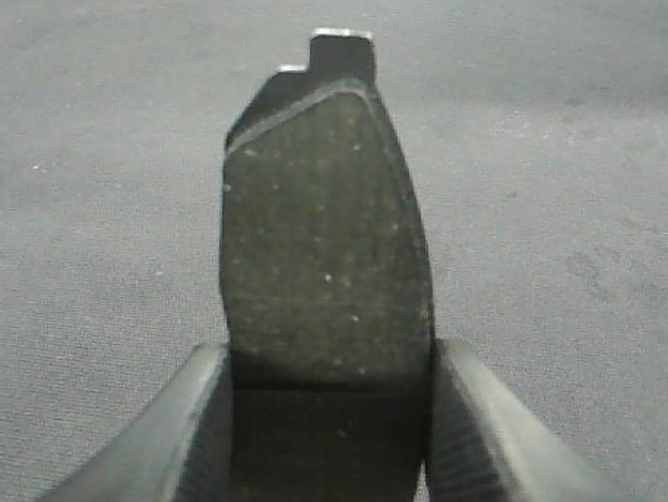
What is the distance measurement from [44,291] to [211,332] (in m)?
0.12

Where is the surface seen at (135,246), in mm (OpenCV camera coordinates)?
(-138, -3, 504)

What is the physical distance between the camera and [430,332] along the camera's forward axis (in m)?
0.12

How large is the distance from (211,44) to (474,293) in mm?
442

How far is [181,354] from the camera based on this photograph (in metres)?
0.43

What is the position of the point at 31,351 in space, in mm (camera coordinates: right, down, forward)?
(-180, 60, 435)

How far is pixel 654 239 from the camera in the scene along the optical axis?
486mm

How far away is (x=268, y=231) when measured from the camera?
0.382ft

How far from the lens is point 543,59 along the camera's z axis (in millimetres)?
694

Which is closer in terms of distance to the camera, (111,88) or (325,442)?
(325,442)

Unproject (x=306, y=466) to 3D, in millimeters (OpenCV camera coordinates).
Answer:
(-5, 37, 127)

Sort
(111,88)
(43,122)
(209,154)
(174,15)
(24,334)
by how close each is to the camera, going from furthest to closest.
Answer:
(174,15) → (111,88) → (43,122) → (209,154) → (24,334)

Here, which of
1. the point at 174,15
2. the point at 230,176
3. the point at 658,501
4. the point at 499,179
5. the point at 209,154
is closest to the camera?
the point at 230,176

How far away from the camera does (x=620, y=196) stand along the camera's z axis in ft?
1.72

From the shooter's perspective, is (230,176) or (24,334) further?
(24,334)

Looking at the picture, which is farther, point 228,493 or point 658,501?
point 658,501

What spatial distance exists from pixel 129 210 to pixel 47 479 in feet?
0.73

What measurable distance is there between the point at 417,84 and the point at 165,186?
25.9cm

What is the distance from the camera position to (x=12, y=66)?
0.73 metres

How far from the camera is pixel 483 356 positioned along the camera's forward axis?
41.7 centimetres

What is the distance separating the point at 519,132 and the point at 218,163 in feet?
0.82

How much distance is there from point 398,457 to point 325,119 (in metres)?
0.06

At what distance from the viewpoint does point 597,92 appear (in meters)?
0.64
